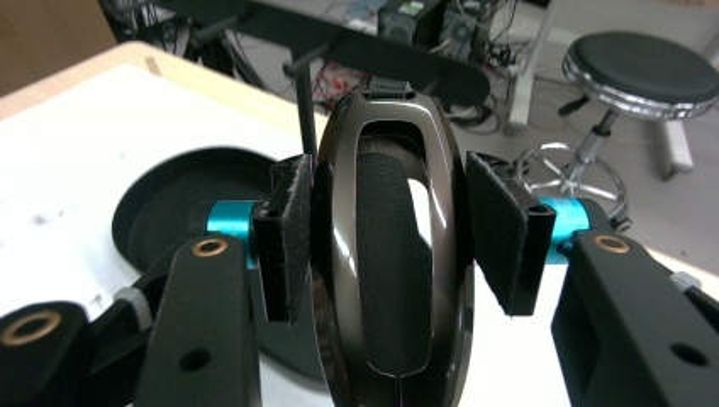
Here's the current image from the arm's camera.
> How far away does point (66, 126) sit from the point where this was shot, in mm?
438
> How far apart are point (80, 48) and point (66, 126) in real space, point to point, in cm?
35.2
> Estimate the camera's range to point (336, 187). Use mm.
101
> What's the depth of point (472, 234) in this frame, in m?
0.105
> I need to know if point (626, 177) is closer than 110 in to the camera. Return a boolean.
True
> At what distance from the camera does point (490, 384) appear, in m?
0.268
